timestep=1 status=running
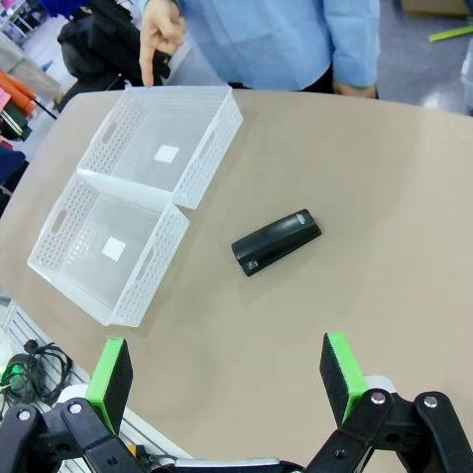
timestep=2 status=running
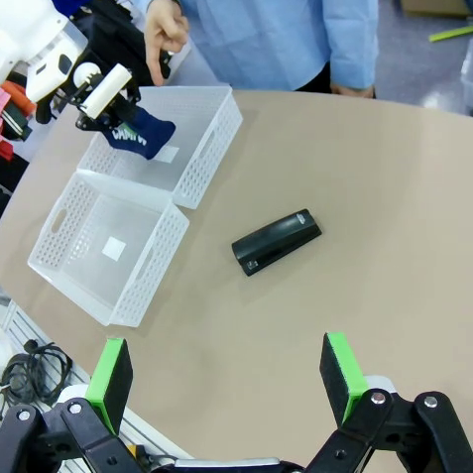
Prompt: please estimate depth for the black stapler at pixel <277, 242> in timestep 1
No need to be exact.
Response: Roughly 457 mm.

